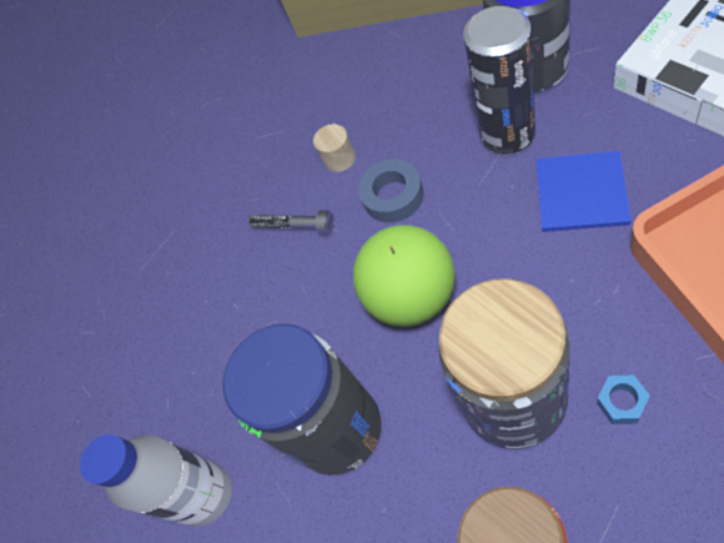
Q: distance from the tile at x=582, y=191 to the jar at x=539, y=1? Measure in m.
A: 0.164 m
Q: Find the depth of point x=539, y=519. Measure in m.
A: 0.373 m
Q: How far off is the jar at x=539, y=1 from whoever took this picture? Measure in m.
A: 0.544 m
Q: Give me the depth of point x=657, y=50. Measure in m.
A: 0.585 m
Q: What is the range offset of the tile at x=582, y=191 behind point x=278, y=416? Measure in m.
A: 0.165 m
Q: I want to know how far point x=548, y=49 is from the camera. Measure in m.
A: 0.587 m
